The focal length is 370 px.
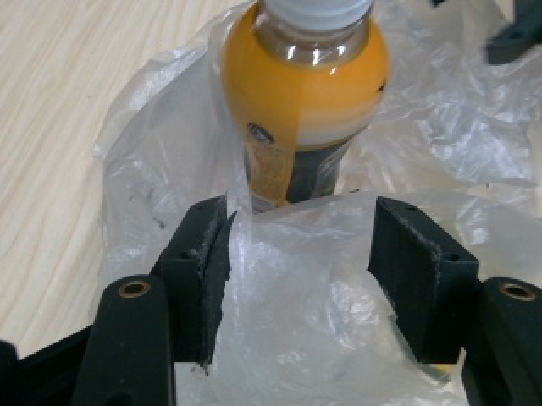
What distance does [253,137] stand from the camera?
0.136m

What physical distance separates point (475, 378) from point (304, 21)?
0.300ft

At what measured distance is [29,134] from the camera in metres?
0.255

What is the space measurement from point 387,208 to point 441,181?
0.464ft

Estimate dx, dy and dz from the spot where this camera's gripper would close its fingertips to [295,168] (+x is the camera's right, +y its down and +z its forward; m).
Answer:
(0.001, -0.021, 0.035)

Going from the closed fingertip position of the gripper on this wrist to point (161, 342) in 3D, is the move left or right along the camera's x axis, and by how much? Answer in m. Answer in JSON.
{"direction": "left", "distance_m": 0.025}

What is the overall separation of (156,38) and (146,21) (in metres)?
0.020

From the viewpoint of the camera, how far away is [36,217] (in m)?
0.234

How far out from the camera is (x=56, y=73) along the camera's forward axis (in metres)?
0.274

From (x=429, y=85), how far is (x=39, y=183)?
10.04 inches

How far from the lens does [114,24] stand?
0.954ft

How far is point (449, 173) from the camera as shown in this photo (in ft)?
0.702

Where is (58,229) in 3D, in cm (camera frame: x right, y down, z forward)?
(-13.5, 1.7, 23.1)

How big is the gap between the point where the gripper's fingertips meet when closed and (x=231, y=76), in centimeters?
5.4

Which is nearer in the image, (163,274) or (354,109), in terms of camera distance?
(163,274)

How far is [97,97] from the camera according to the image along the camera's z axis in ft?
0.875

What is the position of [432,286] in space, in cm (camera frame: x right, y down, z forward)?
(3.2, 1.7, 7.3)

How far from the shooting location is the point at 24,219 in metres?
0.233

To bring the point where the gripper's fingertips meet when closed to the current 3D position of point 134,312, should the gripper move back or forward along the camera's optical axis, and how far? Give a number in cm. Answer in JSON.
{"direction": "back", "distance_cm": 5.2}

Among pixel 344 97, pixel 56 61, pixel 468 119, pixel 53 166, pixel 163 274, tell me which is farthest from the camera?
pixel 56 61

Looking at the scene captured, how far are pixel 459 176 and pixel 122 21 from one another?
0.275 meters

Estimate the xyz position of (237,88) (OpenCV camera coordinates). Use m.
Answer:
(-0.011, -0.037, 0.121)

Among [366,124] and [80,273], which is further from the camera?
[80,273]

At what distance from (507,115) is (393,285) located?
7.15 inches

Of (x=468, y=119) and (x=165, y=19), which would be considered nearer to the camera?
(x=468, y=119)

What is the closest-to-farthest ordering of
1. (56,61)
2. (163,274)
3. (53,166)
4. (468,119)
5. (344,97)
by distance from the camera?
(163,274), (344,97), (468,119), (53,166), (56,61)

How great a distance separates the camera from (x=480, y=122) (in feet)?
0.686
